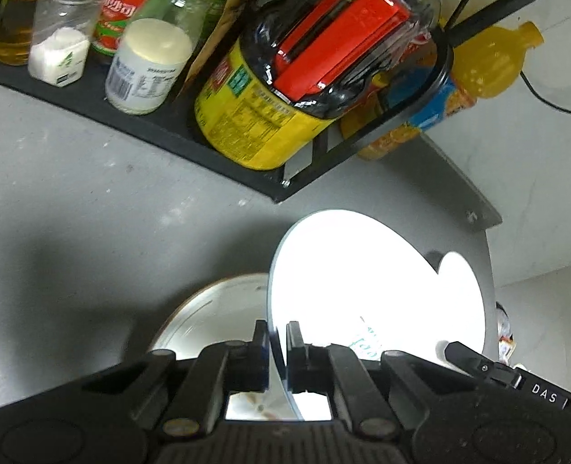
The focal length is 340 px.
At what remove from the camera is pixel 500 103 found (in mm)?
388

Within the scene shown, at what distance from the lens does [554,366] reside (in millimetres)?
772

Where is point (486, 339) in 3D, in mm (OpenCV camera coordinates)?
(376, 196, 516)

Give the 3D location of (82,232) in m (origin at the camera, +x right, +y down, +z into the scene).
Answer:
(-0.132, -0.001, 0.190)

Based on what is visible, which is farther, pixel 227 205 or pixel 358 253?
pixel 227 205

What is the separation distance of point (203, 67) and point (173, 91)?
3.5 centimetres

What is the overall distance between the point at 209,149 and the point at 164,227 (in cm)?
7.0

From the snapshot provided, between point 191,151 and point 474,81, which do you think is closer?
point 191,151

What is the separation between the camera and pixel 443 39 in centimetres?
17.6

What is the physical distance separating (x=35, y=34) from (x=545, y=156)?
0.702 m

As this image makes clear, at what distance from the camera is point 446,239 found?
507 millimetres

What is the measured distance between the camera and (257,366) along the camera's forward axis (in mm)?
98

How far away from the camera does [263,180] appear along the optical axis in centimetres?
27.0

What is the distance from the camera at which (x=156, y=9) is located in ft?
0.540

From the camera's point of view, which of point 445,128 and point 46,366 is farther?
point 445,128

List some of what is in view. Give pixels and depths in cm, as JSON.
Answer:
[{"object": "white plate", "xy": [373, 291], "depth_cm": 20.6}, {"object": "grey counter", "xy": [58, 201], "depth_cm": 18.4}]

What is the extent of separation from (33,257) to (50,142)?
0.084 meters

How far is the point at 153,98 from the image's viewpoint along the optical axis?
0.218 meters
